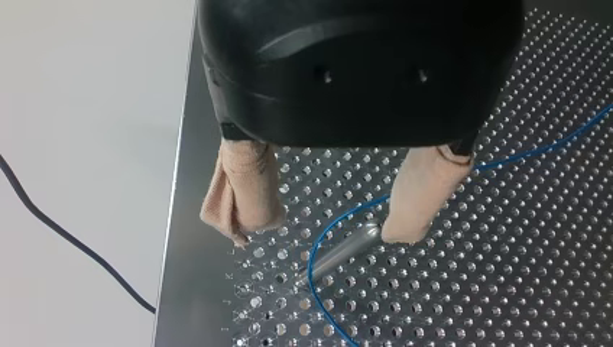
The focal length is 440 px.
Which is nearer in depth, point (532, 77) or point (469, 220)?
point (469, 220)
How much more distant from the viewpoint is point (430, 260) than point (188, 301), in cm? Number only.
6.8
Tell me the distance from the camera to point (482, 210). In cm, please. Number only.
44.3
Camera distance of point (470, 273), in cm? Number only.
41.0
